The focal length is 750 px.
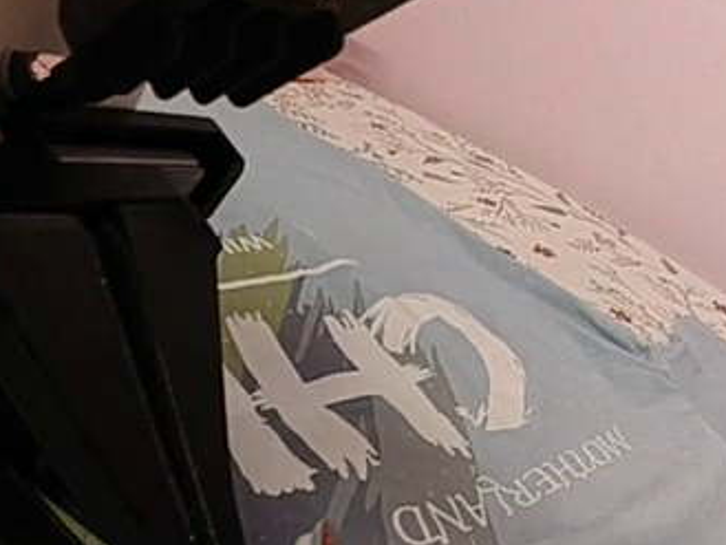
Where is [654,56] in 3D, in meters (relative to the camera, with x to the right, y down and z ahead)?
(0.236, -0.177, 0.565)

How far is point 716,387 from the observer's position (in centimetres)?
37.6

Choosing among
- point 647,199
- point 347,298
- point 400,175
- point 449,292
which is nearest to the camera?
point 347,298

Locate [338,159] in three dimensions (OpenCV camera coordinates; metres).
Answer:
(-0.016, -0.074, 0.496)

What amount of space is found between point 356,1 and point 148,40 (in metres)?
0.03

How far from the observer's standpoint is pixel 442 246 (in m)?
0.42

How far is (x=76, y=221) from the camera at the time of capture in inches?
4.13

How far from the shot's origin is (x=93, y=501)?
96mm

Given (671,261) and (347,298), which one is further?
(671,261)

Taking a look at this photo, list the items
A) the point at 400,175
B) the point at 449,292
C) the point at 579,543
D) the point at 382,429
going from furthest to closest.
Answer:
the point at 400,175, the point at 449,292, the point at 382,429, the point at 579,543

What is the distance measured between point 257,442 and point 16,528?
0.13 m

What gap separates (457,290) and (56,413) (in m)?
0.30

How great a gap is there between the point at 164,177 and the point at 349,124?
19.47 inches

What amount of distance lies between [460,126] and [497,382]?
16.97 inches

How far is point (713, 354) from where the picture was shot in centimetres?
41.0

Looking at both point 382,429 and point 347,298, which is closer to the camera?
point 382,429

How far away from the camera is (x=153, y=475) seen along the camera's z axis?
3.86 inches

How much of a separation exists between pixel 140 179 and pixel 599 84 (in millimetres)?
553

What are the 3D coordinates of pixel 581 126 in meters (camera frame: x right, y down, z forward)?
(0.186, -0.126, 0.619)

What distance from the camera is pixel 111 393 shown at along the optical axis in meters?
0.10

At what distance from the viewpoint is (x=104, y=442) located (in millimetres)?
94

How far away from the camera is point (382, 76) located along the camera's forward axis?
75.3 centimetres

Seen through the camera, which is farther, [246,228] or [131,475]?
[246,228]
